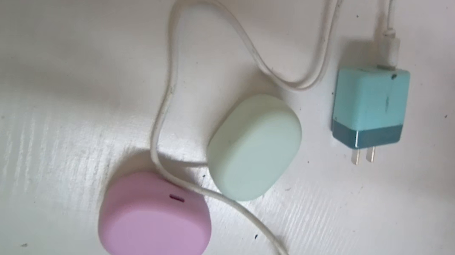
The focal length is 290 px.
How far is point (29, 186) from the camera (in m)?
0.138
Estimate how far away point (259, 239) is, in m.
0.204
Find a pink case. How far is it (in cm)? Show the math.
Pixel: (153, 226)
Edge pixels: (103, 200), (206, 247)
Size in pixels = √((206 - 103)² + (247 - 200)²) = 113 px
True size ≈ 5.7 cm
Depth = focal length × true size / size in pixels = 290 × 5.7 / 113 = 14.6 cm
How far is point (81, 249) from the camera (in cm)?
15.8
